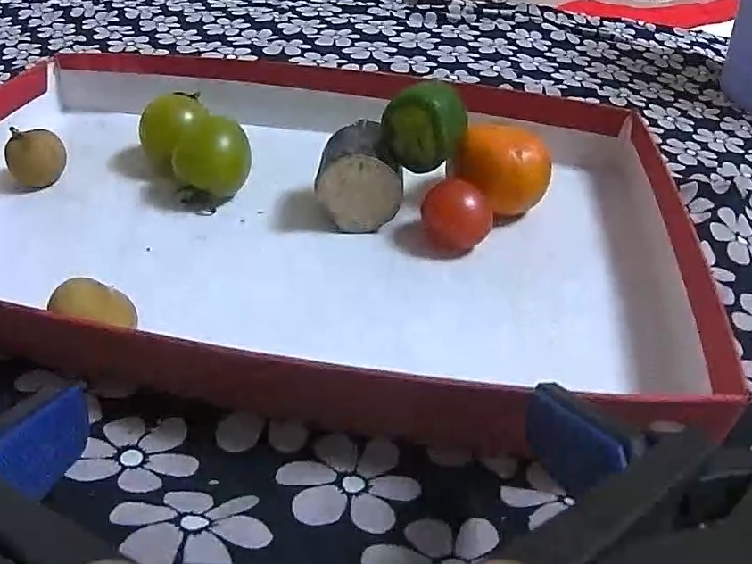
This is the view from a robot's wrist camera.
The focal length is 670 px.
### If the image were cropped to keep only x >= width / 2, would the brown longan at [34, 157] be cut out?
yes

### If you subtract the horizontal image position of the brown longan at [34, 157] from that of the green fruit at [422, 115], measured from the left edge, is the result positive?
yes

